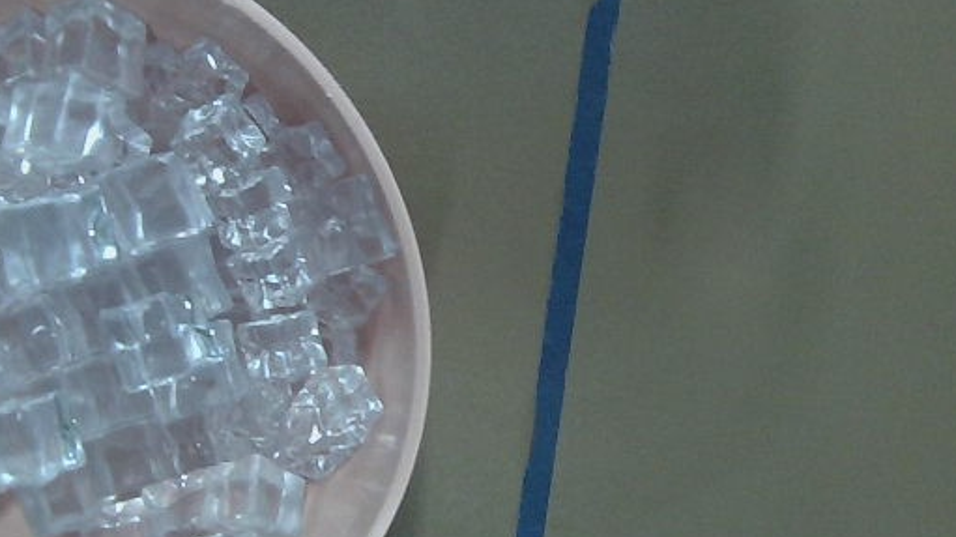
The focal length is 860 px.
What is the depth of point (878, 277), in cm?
29.2
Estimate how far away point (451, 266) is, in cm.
30.2
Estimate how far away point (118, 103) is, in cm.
24.5
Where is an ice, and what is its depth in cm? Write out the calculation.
Pixel: (335, 406)
Opposite edges: (296, 472), (360, 368)
Size in pixels = √((360 - 296)² + (472 - 368)²) = 122 px
Actual size ≈ 3.9 cm
Distance = focal length × actual size / size in pixels = 860 × 3.9 / 122 = 27.5 cm
